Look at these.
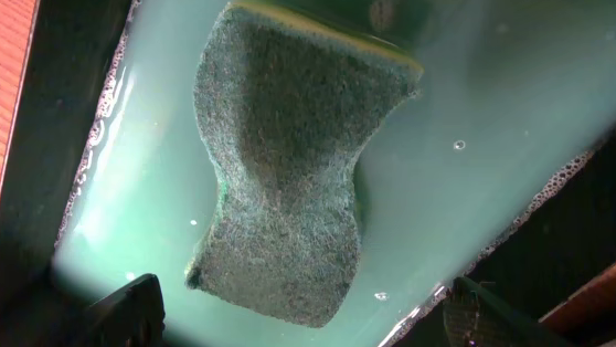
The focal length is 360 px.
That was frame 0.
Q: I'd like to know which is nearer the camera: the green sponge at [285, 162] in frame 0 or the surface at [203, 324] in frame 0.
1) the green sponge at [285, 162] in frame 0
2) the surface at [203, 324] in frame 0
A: 1) the green sponge at [285, 162] in frame 0
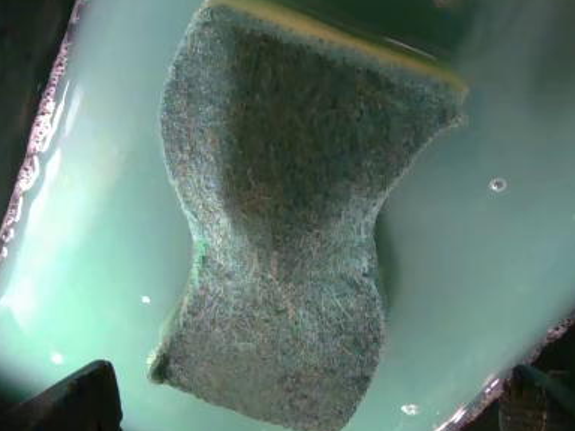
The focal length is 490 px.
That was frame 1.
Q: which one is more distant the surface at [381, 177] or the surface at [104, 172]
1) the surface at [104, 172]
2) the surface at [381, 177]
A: 1) the surface at [104, 172]
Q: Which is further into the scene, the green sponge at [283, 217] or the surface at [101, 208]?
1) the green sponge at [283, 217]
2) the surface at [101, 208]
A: 2) the surface at [101, 208]
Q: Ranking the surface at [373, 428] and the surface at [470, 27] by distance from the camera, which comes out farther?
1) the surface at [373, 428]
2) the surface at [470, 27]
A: 1) the surface at [373, 428]
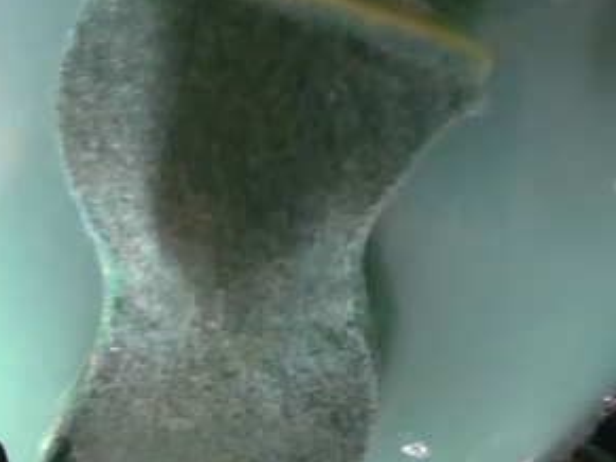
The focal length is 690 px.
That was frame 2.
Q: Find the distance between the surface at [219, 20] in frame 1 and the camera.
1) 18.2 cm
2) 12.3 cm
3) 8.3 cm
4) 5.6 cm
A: 2) 12.3 cm
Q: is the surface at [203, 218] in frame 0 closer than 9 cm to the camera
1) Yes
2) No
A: 2) No
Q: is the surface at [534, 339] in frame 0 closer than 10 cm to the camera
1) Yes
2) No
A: 1) Yes
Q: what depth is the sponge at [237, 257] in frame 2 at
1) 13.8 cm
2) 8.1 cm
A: 1) 13.8 cm
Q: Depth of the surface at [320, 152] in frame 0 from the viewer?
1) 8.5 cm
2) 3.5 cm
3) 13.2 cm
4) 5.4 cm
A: 3) 13.2 cm
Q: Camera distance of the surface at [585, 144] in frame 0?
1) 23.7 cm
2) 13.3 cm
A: 2) 13.3 cm
